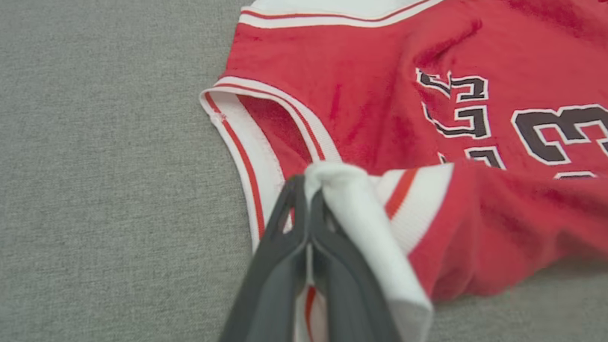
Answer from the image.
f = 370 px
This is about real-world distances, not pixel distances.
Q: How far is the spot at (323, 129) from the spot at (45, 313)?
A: 6.4 inches
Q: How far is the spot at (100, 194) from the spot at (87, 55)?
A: 4.5 inches
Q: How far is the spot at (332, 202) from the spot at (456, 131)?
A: 6.6 inches
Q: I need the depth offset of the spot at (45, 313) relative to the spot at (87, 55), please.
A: -3.3 inches
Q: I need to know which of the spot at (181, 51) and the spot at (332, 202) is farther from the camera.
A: The spot at (181, 51)
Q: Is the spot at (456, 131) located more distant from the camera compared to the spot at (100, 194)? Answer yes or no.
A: Yes
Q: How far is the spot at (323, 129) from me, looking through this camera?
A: 8.2 inches
